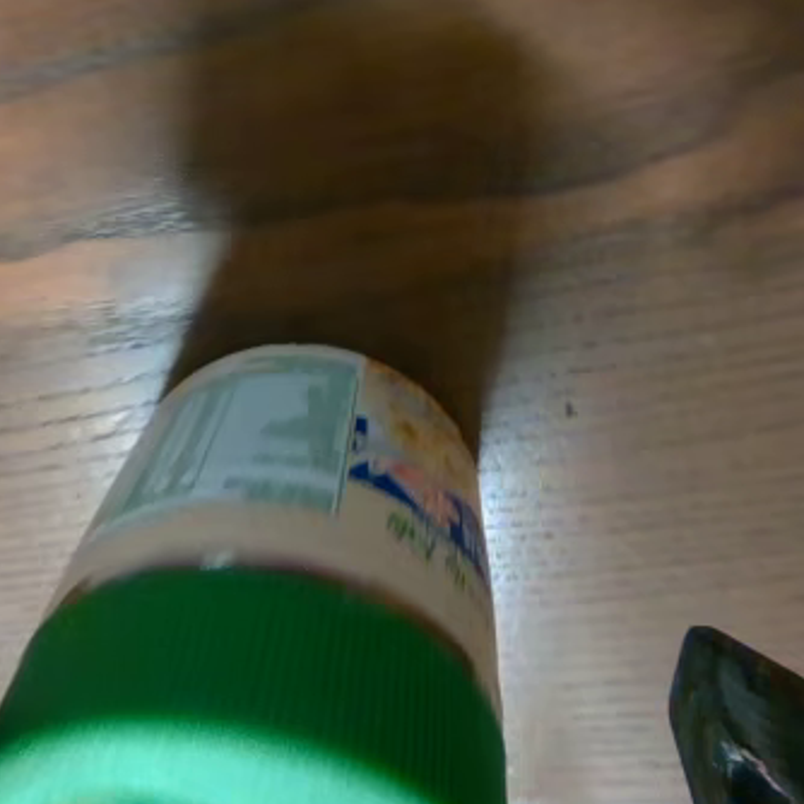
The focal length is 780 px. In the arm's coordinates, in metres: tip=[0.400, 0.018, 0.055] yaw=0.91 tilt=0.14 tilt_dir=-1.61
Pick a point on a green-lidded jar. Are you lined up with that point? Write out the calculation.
Green-lidded jar: pixel (251, 708)
Going straight down, the gripper lands at: (340, 430)
Offset right in the image ≈ -0.004 m
Offset up in the image ≈ 0.015 m (measured in the arm's xy plane; from this camera angle, the point appears below the landing spot)
Image right, in the arm's axes = (cos(yaw), sin(yaw)) = (cos(0.91), sin(0.91)) = (0.614, 0.790)
Image up, in the arm's axes = (-sin(yaw), cos(yaw)) = (-0.790, 0.614)
Move = offset right × image right + offset up × image up = -0.004 × (0.614, 0.790) + 0.015 × (-0.790, 0.614) = (-0.014, 0.006) m
New position = tip + move = (0.400, 0.018) + (-0.014, 0.006) = (0.386, 0.024) m
Length of the move = √((-0.014)² + 0.006²) = 0.015 m
Lined up (within 0.02 m)? 0.015 < 0.02, so yes
